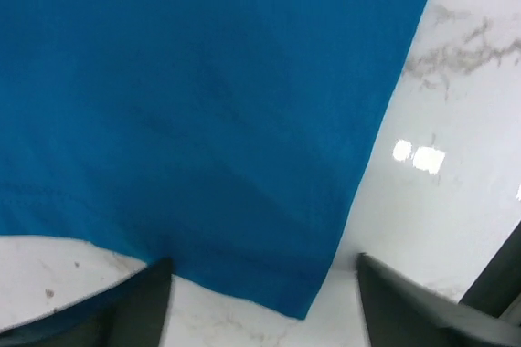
Is the gripper going to be short of the blue t-shirt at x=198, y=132 even after moving 1 centimeter in the direction it points? Write 1 for yes and 0 for no.

1

so is the blue t-shirt left of the tool tip or what
Write 1 for yes and 0 for no.

1

